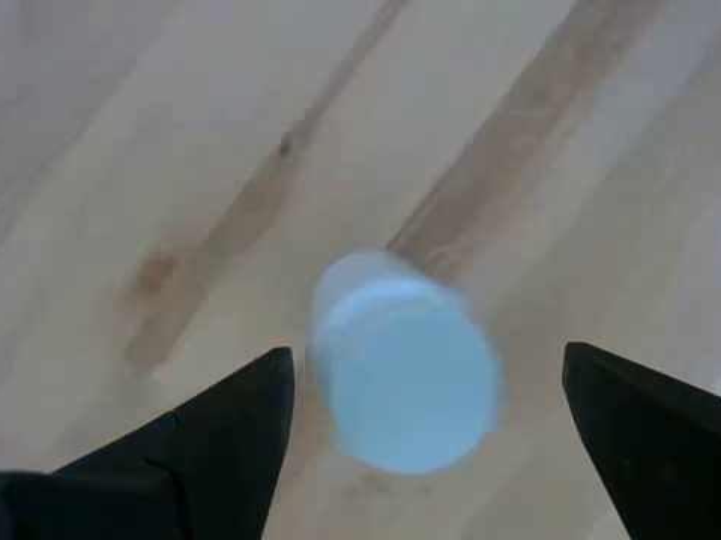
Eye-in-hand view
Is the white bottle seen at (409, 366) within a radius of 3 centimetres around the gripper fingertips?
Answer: yep
